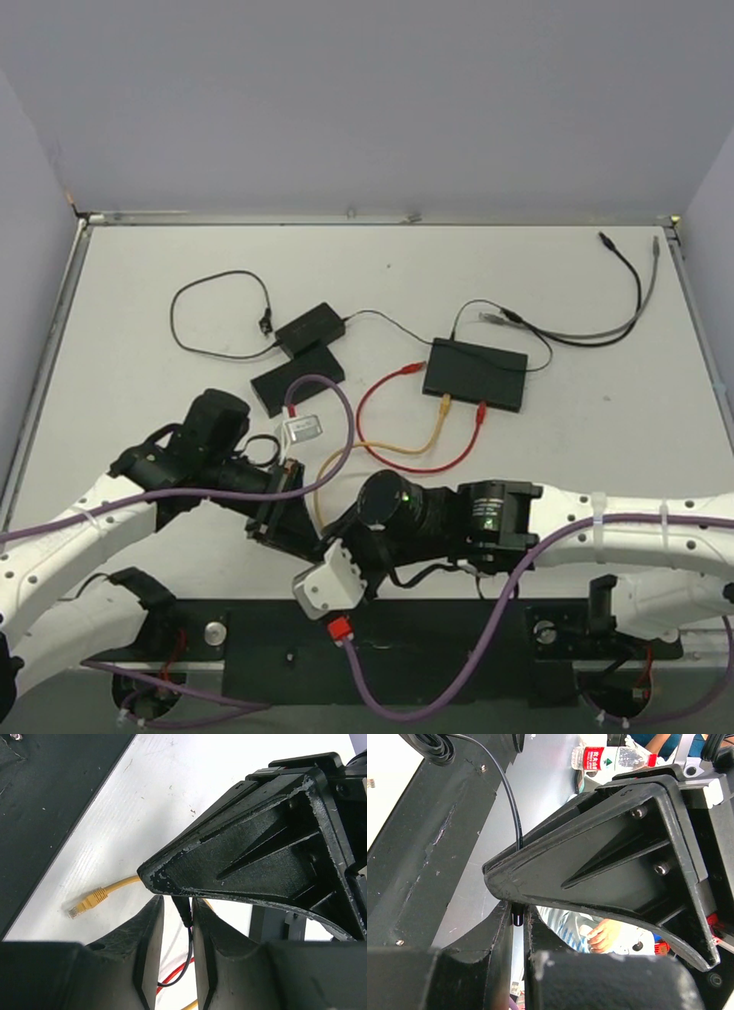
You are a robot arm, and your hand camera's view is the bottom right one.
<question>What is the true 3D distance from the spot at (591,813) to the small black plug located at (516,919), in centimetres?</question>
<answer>roughly 6.7 centimetres</answer>
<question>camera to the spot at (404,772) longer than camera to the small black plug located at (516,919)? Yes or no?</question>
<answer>yes</answer>
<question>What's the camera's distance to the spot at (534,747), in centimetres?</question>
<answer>roughly 48.0 centimetres</answer>
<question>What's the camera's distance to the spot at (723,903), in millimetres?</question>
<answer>roughly 125 millimetres</answer>
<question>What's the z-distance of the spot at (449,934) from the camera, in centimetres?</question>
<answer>roughly 33.3 centimetres</answer>
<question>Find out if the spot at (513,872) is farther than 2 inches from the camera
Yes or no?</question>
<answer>yes</answer>
